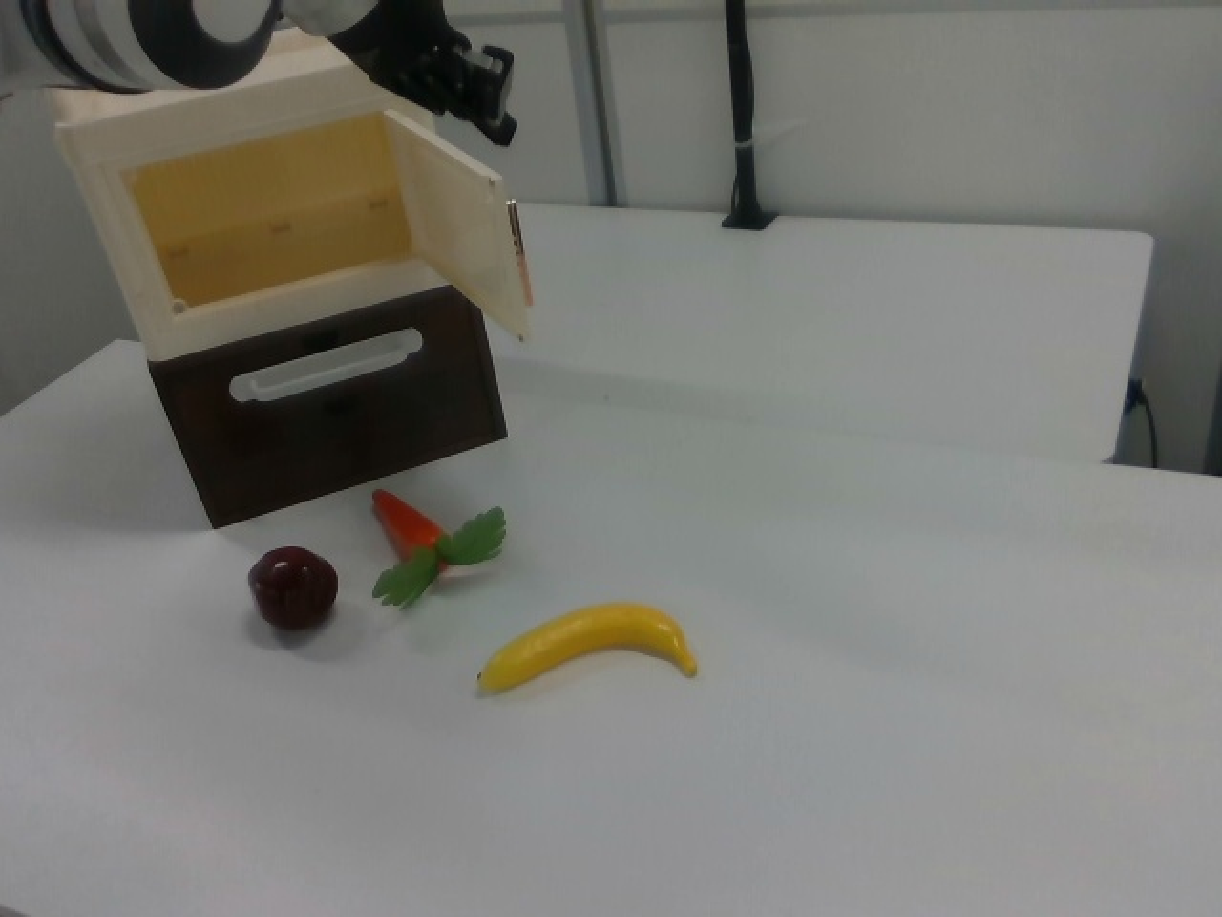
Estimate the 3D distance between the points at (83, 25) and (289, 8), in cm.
12.9
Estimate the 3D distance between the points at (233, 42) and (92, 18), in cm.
7.4
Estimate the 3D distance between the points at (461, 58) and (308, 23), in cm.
10.8
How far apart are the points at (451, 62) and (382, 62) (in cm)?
4.8
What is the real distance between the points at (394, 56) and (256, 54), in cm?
13.0
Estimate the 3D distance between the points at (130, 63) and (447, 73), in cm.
23.3
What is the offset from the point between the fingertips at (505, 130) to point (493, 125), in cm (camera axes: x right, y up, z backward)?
-0.7, -0.2, 2.2
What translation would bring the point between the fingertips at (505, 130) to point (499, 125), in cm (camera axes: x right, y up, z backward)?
-0.2, -0.3, 2.5
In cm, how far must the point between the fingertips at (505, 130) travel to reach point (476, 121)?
3.2
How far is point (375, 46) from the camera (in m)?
0.755
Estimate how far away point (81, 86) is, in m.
0.694
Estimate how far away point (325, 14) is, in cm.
71.8
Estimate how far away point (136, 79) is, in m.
0.653
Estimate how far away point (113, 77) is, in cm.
66.1
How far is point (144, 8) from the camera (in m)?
0.605
